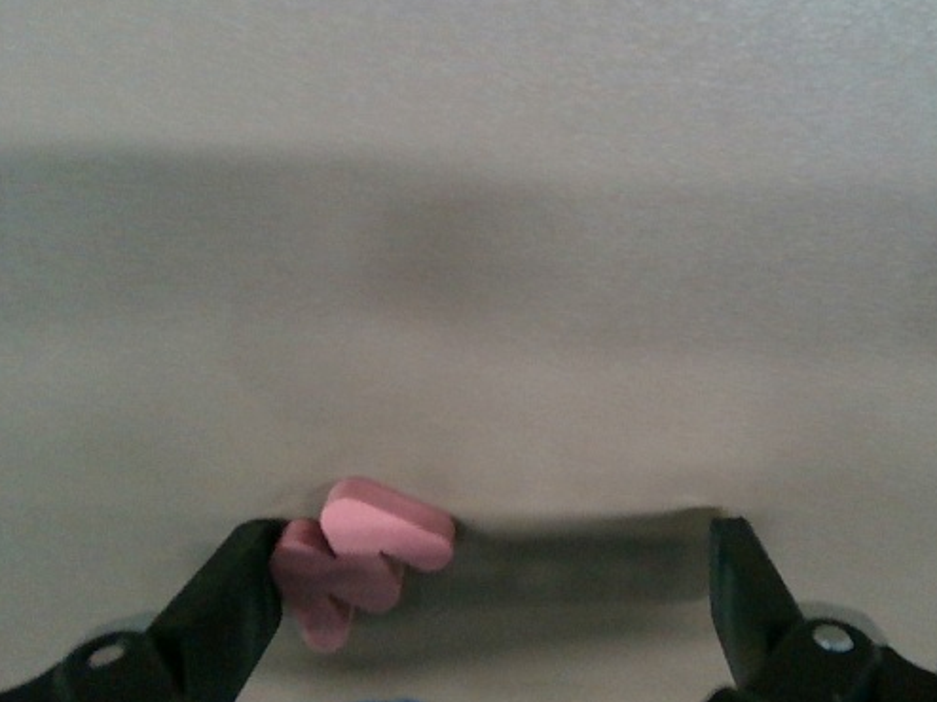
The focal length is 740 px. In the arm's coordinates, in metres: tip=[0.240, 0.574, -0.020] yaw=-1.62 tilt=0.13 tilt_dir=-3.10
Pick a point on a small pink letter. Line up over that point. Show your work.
Small pink letter: pixel (357, 558)
Spot straight below the gripper: (496, 530)
Offset right in the picture ≈ -0.026 m
Offset up in the picture ≈ 0.010 m, after correcting for the viewing angle (in raw pixels, the point is below the landing spot)
Picture right, in the arm's axes = (cos(yaw), sin(yaw)) = (cos(-1.62), sin(-1.62)) = (-0.049, -0.999)
Picture up, in the arm's axes = (-sin(yaw), cos(yaw)) = (0.999, -0.049)
Move = offset right · picture right + offset up · picture up = -0.026 · (-0.049, -0.999) + 0.010 · (0.999, -0.049) = (0.011, 0.025) m
New position = tip + move = (0.240, 0.574) + (0.011, 0.025) = (0.251, 0.599) m
Distance to move = √(0.011² + 0.025²) = 0.027 m
Lined up to begin with (within 0.02 m)? 0.027 ≥ 0.02, so no
